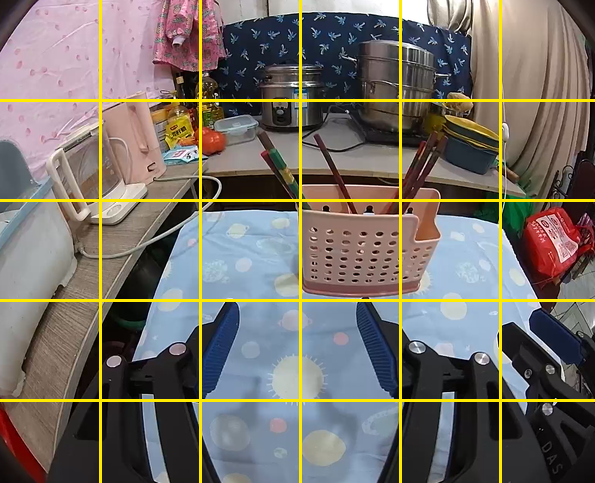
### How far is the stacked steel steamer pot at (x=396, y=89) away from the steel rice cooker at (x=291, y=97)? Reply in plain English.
Around 35.3 centimetres, point to point.

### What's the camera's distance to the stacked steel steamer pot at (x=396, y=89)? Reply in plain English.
57.0 centimetres from the camera.

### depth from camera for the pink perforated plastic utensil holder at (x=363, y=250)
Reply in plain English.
About 27.4 centimetres from the camera.

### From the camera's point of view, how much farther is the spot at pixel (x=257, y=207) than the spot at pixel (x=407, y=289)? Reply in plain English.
Around 47.5 centimetres, I think.

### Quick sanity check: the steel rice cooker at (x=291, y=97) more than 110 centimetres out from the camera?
Nope

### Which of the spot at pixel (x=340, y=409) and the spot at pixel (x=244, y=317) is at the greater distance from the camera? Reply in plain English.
The spot at pixel (x=244, y=317), it's more distant.

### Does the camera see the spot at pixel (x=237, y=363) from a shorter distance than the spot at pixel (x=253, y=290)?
Yep

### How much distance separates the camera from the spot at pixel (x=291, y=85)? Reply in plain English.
I'd say 67.9 centimetres.

